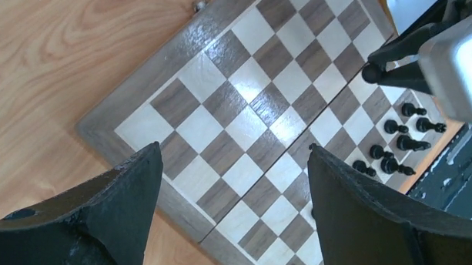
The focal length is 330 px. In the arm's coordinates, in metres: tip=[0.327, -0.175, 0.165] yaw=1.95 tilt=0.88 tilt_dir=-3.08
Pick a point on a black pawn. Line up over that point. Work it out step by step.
Black pawn: pixel (425, 125)
Going straight down, the gripper lands at: (178, 122)
Offset right in the picture: about 0.276 m
Offset up in the picture: about -0.011 m
Picture right, in the arm's axes = (cos(yaw), sin(yaw)) = (cos(1.95), sin(1.95)) = (-0.370, 0.929)
Picture up, in the arm's axes = (-sin(yaw), cos(yaw)) = (-0.929, -0.370)
Move = offset right * picture right + offset up * picture up = 0.276 * (-0.370, 0.929) + (-0.011) * (-0.929, -0.370) = (-0.092, 0.260) m
Goal = tip + move = (0.327, -0.175) + (-0.092, 0.260) = (0.235, 0.085) m
Distance to move = sqrt((-0.092)^2 + 0.260^2) = 0.276 m
Lined up before moving (within 0.02 m)? 0.276 >= 0.02, so no
